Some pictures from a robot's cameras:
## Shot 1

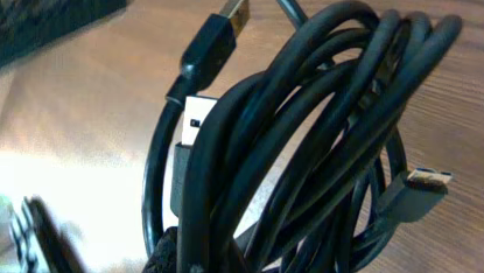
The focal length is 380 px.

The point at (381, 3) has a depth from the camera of 9.3in.
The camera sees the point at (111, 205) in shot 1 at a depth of 15.7in.
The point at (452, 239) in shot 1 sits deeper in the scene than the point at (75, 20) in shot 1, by 2.6in.
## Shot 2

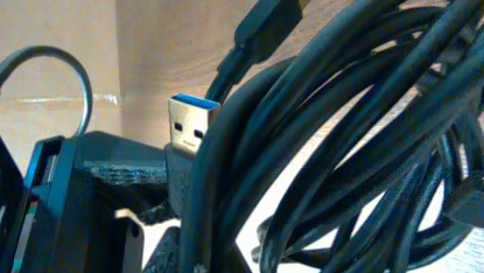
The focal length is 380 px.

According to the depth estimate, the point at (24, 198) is 5.9in from the camera.
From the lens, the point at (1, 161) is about 4.8in away.
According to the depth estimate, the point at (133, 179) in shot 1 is 15.0in from the camera.
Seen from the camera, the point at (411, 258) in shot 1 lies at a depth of 7.9in.
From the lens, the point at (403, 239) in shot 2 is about 5.6in away.
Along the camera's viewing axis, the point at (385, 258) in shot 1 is 8.2in out.
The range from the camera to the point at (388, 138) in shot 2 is 3.9in.
